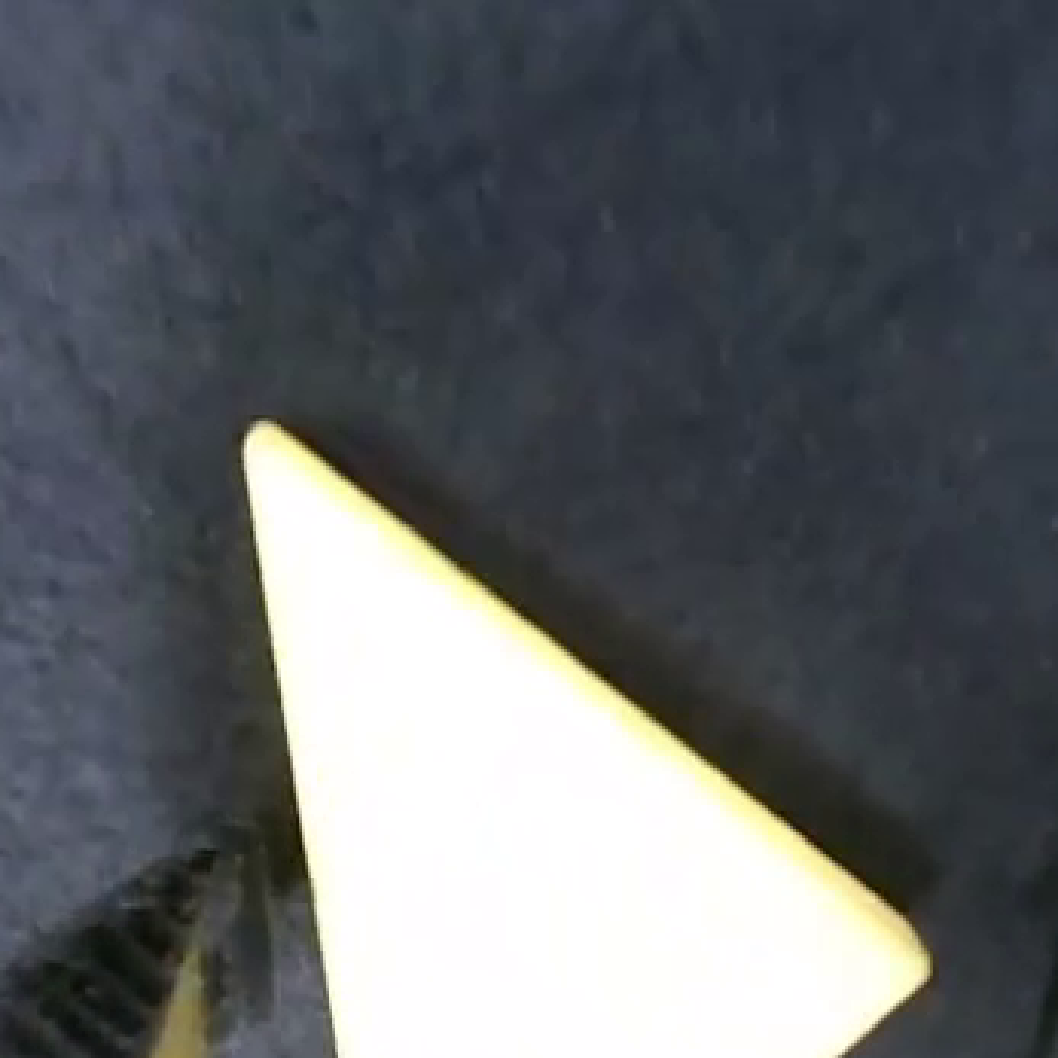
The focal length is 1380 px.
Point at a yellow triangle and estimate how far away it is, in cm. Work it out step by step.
Location: (547, 922)
Opposite edges: (316, 921), (906, 826)
Size in pixels = sqrt((906 - 316)**2 + (921 - 826)**2) = 598 px
True size ~ 5.0 cm
Depth = focal length * true size / size in pixels = 1380 * 5.0 / 598 = 11.5 cm
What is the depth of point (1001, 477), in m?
0.10
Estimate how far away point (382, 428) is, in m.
0.10
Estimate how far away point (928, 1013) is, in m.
0.12
